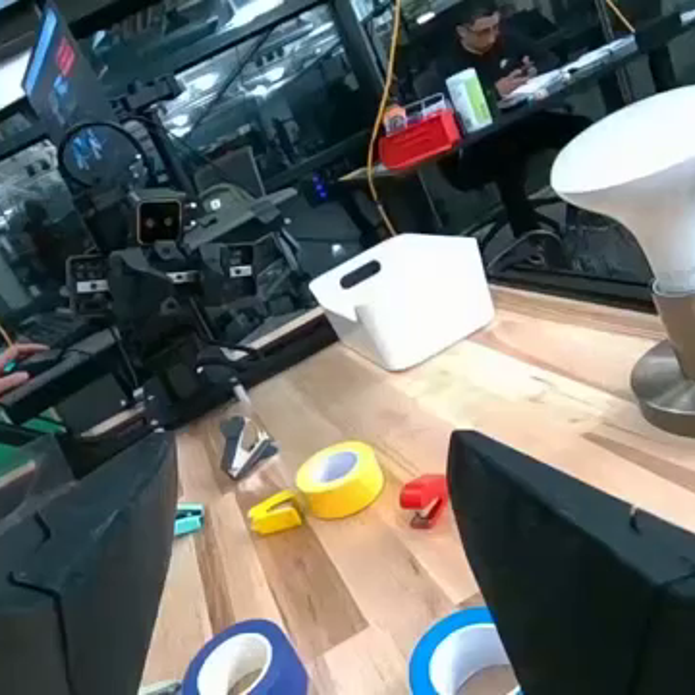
Query: How far is it from the fingertips to the yellow roll seen at (340, 479) (m)? Digits only.
Result: 0.34
